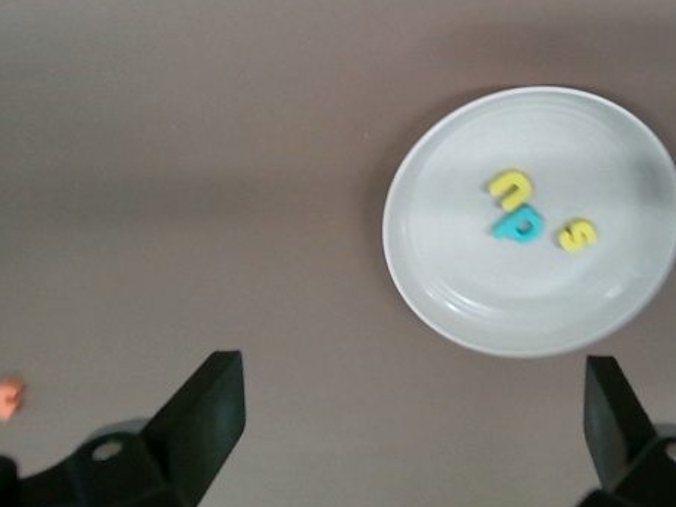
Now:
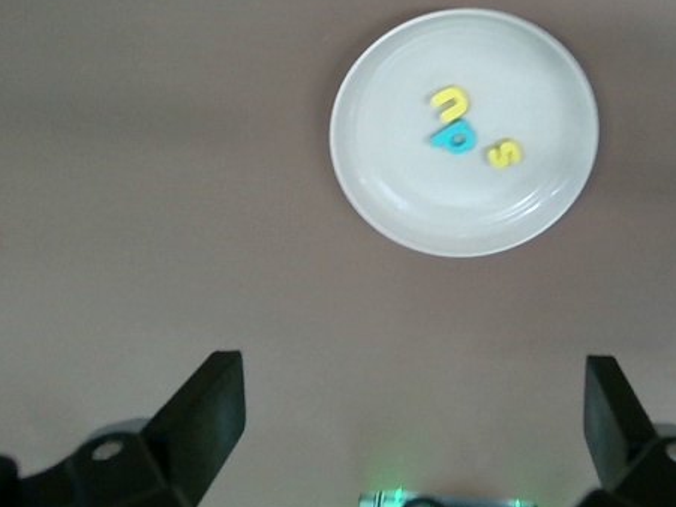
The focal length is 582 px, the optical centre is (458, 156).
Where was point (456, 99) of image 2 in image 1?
[518, 184]
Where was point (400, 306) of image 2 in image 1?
[476, 411]
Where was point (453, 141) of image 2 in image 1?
[519, 229]
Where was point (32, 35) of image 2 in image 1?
[52, 170]
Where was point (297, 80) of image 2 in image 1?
[340, 183]
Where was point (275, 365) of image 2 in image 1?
[343, 488]
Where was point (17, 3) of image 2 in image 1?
[34, 139]
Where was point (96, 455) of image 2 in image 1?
on the gripper
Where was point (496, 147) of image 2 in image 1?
[568, 230]
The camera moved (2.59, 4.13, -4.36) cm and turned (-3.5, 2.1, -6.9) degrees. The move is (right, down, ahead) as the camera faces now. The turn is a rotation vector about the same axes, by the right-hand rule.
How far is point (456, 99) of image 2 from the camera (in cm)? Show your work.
Same point in image 1: (518, 184)
Lens distortion: small
With the camera's turn undone = (518, 184) rotated by (3.5, -2.1, 6.9) degrees = (495, 154)
Disparity in y = 154 − 99 = 55 px
Pixels from centre = 154 − 156 = -2 px
Depth = (focal length × move down − pixels from centre × move ahead) ÷ disparity = (582 × 4.13 − (-2) × (-4.36)) ÷ 55 = (2403.66 − 8.72) ÷ 55 = 2394.94 ÷ 55 = 43.5 cm
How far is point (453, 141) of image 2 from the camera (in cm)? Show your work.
Same point in image 1: (519, 229)
Lens distortion: small
With the camera's turn undone = (519, 229) rotated by (3.5, -2.1, 6.9) degrees = (490, 198)
Disparity in y = 198 − 141 = 57 px
Pixels from centre = 198 − 156 = 42 px
Depth = (focal length × move down − pixels from centre × move ahead) ÷ disparity = (582 × 4.13 − 42 × (-4.36)) ÷ 57 = (2403.66 − (-183.12)) ÷ 57 = 2586.78 ÷ 57 = 45.4 cm
